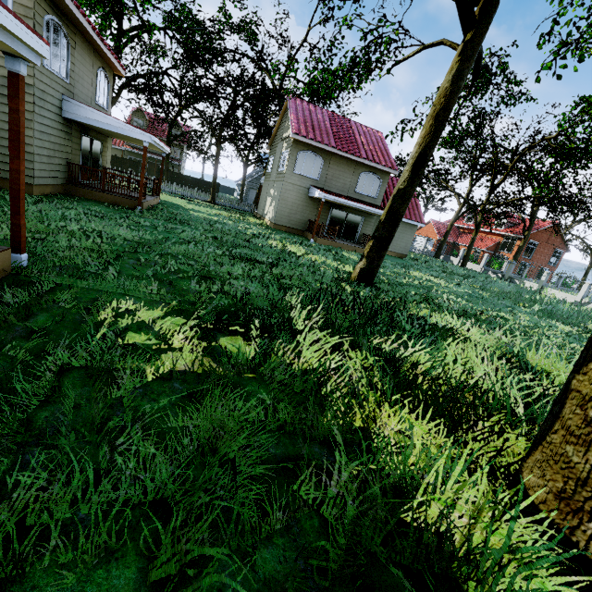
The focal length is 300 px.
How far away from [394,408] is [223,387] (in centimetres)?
192

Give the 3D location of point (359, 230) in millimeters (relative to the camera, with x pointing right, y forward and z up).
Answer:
(5067, 23672, 5215)

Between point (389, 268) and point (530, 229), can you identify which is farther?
point (530, 229)

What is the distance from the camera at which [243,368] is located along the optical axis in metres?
3.62

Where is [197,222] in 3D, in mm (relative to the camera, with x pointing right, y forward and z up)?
(-4464, 13414, 3333)

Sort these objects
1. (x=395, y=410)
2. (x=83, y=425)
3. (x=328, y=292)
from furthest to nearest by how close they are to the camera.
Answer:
(x=328, y=292), (x=395, y=410), (x=83, y=425)

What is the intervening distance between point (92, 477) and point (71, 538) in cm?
30

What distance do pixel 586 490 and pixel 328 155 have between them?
22064mm

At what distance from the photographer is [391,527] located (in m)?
2.17

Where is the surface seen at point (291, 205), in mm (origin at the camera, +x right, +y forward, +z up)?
(-303, 21547, 6565)

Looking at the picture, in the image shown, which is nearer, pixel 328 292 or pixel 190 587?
pixel 190 587

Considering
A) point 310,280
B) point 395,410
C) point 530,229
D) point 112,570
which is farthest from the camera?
point 530,229

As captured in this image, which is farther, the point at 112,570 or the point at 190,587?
the point at 112,570

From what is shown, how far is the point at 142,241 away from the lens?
8164 millimetres

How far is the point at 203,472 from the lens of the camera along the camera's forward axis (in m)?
2.06

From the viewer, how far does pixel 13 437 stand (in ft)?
6.71

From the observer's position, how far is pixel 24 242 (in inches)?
184

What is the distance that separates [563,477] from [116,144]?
185ft

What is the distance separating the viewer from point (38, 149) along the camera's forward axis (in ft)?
33.0

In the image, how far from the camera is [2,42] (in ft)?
11.1

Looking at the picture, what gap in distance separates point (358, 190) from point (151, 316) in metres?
21.4

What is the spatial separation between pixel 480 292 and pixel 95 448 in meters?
19.3

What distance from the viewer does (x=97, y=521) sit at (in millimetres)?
1738
